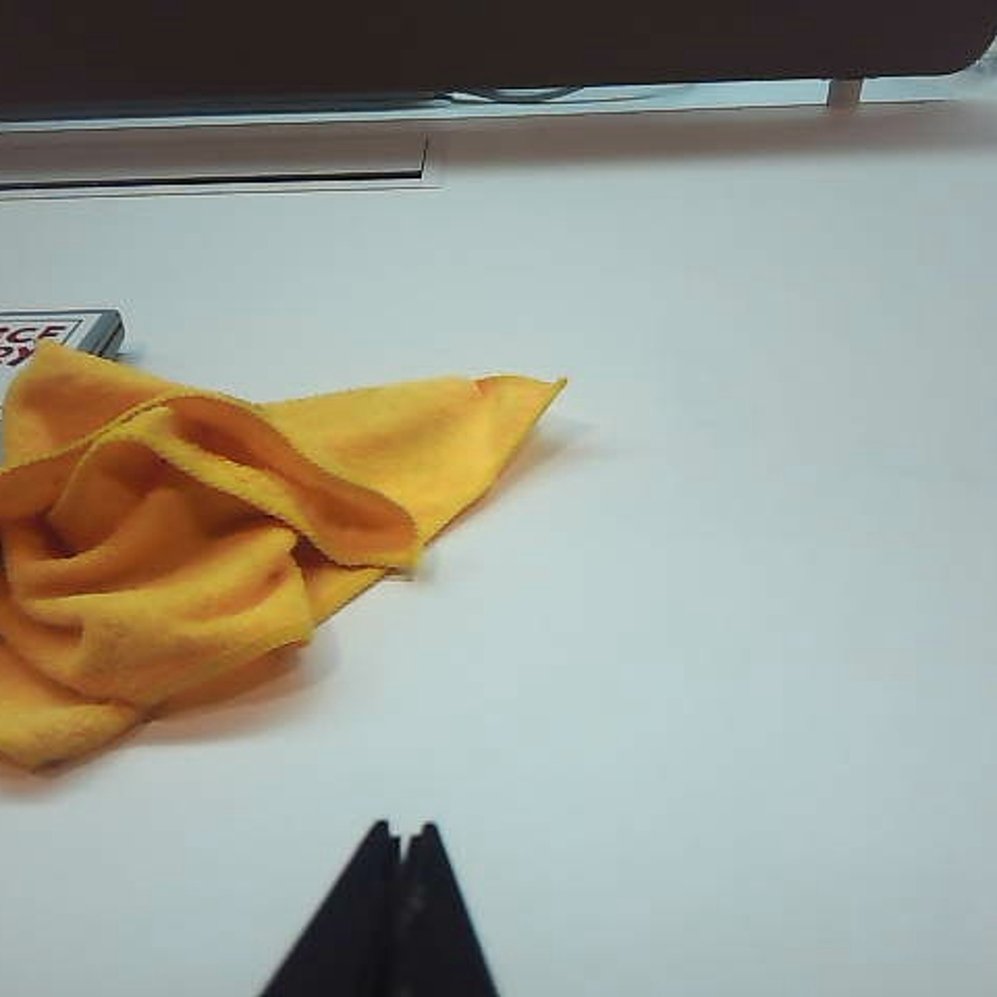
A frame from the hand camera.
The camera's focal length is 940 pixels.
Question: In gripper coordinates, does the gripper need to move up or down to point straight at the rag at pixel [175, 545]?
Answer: down

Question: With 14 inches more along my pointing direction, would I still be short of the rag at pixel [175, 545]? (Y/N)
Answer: N

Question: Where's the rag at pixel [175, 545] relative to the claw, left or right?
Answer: left

